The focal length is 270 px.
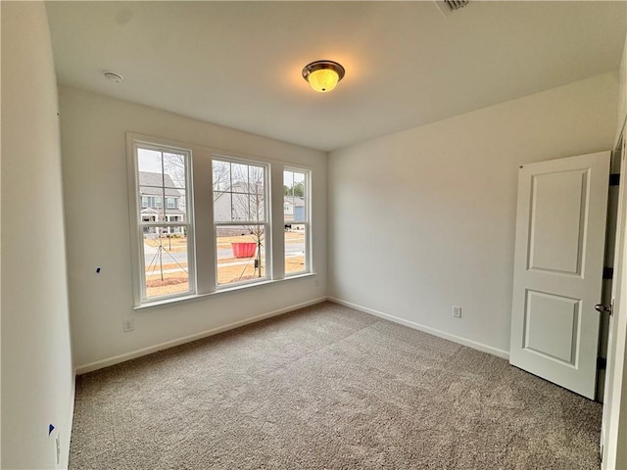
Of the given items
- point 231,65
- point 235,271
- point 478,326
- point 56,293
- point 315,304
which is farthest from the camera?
point 315,304

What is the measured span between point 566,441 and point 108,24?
385 cm

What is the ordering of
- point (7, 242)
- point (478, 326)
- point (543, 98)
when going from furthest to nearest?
point (478, 326) > point (543, 98) > point (7, 242)

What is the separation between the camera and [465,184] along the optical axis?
2.95 meters

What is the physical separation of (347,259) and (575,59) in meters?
3.20

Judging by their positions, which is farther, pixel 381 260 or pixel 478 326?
pixel 381 260

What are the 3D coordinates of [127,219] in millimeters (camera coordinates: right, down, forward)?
(-1848, -151, 2672)

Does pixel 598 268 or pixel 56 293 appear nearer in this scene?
pixel 56 293

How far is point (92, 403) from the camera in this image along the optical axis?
2.05 meters

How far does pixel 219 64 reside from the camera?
2000 mm

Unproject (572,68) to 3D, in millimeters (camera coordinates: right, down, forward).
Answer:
(1972, -1271, 2043)

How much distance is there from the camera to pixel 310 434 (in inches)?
70.2

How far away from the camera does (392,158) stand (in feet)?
11.9

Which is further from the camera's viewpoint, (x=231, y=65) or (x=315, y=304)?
(x=315, y=304)

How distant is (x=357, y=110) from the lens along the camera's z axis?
2.82 meters

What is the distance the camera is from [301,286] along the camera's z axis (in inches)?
167

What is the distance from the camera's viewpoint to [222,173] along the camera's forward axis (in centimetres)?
340

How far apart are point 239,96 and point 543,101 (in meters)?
2.76

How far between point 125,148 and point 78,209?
71 cm

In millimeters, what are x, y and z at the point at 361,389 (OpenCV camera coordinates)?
(406, 1293, 2250)

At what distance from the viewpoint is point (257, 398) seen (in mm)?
2137

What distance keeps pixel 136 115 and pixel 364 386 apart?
3.35 metres

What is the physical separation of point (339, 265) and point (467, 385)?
245cm
